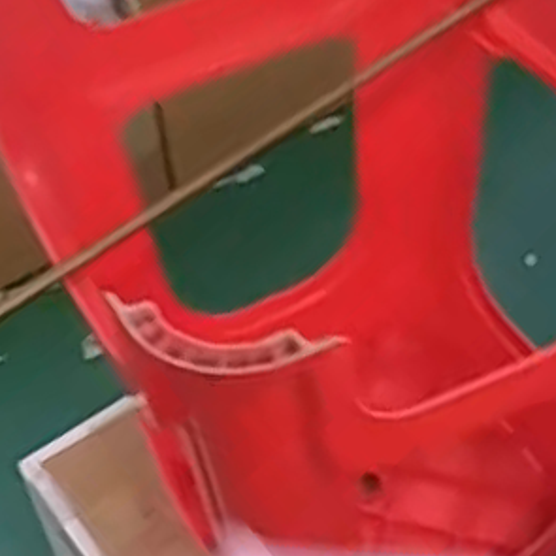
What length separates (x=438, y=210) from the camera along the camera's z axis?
3.008 feet

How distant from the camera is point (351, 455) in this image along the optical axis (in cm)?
51.8

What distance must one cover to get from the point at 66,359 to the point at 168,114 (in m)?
0.357

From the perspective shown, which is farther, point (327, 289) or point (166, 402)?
point (327, 289)

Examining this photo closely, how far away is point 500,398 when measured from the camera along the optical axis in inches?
21.20

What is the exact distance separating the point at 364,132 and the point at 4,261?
2.381 ft

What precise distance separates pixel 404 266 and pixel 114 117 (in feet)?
0.987

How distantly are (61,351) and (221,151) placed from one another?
0.364m

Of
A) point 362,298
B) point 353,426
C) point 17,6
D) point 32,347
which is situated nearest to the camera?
point 353,426

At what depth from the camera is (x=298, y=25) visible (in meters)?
0.808

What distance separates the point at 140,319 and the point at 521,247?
3.738 feet

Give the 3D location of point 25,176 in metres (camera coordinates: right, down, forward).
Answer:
(-0.146, -0.059, 0.661)

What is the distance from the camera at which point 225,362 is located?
17.49 inches

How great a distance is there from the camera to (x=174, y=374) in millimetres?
544

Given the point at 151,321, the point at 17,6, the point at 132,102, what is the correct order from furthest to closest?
the point at 132,102
the point at 17,6
the point at 151,321

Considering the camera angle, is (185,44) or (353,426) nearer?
(353,426)

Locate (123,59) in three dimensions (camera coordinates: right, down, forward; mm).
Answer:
(-102, -145, 758)

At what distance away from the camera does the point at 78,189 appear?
0.746 m

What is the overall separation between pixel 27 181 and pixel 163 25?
168mm

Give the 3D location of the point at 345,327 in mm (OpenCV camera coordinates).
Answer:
(58, 42, 985)

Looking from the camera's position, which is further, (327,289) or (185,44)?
(327,289)

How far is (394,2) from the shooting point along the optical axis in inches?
31.76

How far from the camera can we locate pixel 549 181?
148.1 centimetres
